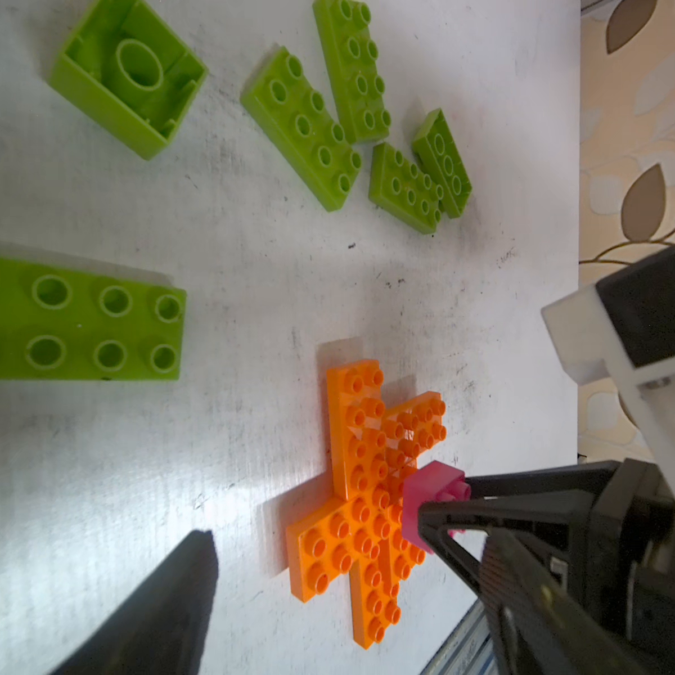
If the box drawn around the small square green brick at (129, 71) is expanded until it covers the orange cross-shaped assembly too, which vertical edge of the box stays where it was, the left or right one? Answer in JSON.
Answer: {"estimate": "left"}
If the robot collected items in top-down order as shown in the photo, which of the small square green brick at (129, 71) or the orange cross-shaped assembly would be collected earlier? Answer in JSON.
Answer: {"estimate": "the small square green brick"}
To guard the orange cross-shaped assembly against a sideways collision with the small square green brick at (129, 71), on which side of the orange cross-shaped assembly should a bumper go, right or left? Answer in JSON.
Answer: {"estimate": "left"}
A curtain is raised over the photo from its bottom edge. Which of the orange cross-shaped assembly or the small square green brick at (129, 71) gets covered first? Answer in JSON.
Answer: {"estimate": "the orange cross-shaped assembly"}
